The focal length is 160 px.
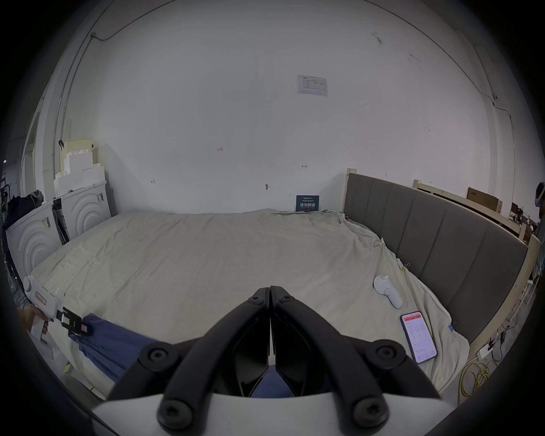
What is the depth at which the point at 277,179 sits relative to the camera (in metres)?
1.144

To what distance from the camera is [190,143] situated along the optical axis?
102.6 centimetres

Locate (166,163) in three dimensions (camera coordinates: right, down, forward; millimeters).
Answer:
(-856, -439, 1067)

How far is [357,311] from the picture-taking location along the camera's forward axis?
1.158ft

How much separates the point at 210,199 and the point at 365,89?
1545mm

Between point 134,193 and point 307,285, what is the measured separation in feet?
5.267

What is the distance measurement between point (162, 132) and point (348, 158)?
148.8 cm

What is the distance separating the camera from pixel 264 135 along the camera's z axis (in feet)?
3.392

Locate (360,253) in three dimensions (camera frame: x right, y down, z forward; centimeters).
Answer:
(36.1, 14.5, 59.0)

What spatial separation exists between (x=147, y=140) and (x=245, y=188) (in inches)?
38.32

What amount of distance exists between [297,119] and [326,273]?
101.2cm

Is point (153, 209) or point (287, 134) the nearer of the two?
point (287, 134)

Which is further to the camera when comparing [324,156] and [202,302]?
[324,156]

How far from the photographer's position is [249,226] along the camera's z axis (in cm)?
89.1

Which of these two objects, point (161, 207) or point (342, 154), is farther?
point (161, 207)

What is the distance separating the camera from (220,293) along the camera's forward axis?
428 millimetres

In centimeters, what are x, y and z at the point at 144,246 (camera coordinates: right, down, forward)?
(-62.9, 13.7, 62.3)

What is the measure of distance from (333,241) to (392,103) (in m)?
1.352

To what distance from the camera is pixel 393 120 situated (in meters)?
0.955

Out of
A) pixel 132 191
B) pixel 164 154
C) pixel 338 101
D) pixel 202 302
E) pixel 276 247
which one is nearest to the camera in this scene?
pixel 202 302

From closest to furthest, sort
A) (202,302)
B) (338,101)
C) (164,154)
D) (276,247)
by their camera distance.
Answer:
1. (202,302)
2. (276,247)
3. (338,101)
4. (164,154)

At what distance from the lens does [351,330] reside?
30.4 cm

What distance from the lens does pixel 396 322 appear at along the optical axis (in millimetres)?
288
